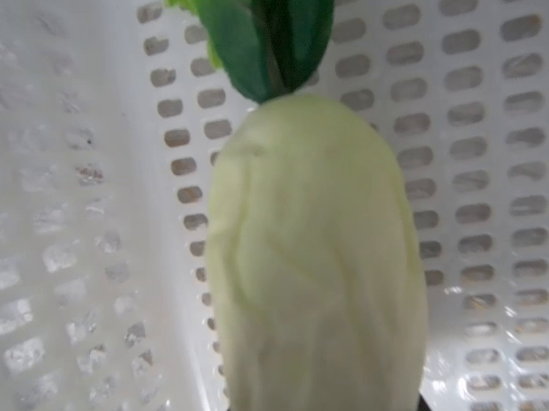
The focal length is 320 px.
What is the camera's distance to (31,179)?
0.310 feet

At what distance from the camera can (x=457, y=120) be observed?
0.291 feet

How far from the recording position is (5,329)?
0.084 meters

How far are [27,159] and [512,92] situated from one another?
5.25 inches

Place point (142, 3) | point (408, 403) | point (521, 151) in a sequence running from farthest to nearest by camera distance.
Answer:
point (142, 3)
point (521, 151)
point (408, 403)

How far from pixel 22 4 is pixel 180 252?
0.074m

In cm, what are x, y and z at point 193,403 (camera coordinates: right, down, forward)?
(-3.0, 7.2, 12.5)

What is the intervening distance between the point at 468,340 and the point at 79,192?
13.1cm

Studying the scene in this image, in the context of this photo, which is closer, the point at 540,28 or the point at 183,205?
the point at 540,28

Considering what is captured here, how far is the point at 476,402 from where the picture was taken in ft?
0.325

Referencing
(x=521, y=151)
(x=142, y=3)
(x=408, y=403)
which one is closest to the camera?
(x=408, y=403)

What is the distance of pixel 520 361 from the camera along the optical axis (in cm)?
9.2

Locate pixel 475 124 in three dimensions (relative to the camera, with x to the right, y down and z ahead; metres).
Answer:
(0.060, -0.023, 0.087)

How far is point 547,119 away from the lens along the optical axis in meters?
0.081

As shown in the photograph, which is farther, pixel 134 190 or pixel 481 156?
pixel 134 190

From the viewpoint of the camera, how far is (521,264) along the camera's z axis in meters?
0.088

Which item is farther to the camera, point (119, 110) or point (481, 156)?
point (119, 110)

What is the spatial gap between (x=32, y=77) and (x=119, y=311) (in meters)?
0.066

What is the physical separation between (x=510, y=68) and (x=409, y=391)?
8.6 centimetres

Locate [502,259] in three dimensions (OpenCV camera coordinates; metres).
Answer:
(0.073, 0.016, 0.090)

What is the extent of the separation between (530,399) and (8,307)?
156 mm

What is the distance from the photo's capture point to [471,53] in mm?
85

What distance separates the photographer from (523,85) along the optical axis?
0.082 meters
